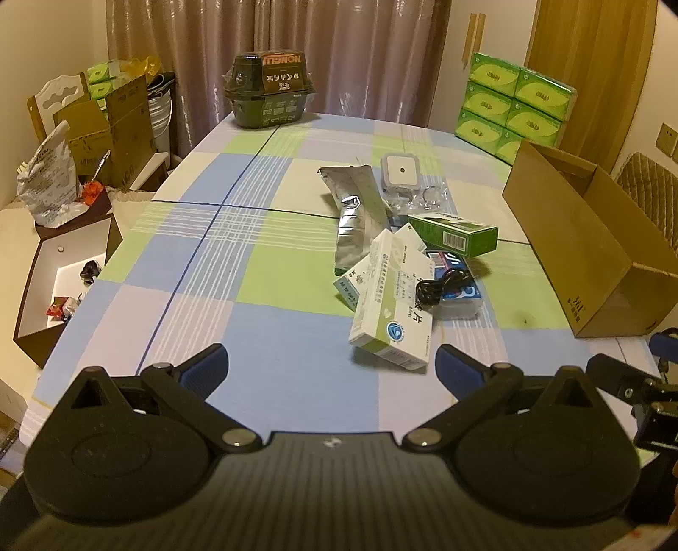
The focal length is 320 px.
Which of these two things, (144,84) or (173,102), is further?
(173,102)

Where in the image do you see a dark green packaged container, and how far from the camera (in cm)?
(269, 89), 58.2 cm

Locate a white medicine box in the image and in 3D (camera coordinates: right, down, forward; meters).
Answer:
[392,313], at (0.051, 0.037, 0.268)

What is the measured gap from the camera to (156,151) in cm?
129.6

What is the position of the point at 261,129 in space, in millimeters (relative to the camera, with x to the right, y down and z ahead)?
(-162, -319, 652)

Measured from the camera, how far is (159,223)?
0.403 metres

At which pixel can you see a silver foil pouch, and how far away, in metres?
(356, 215), 0.371 metres

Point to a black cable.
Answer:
[445,286]

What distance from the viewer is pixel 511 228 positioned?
47.3cm

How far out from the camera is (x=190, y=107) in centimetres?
143.0

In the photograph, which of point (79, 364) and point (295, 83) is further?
point (295, 83)

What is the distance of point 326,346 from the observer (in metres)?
0.294

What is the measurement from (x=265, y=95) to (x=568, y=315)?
26.61 inches

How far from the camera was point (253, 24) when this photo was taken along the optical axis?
1133 mm

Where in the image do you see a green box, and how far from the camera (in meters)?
(453,233), 0.351 meters

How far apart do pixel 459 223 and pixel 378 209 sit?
0.104m

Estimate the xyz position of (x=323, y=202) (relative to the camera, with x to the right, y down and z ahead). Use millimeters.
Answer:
(-15, -102, 467)

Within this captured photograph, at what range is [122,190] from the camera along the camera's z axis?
0.991m

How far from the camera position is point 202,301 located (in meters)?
0.317

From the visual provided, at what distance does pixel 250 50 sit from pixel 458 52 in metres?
0.961

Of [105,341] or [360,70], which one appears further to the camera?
[360,70]

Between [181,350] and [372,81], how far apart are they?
1566 millimetres
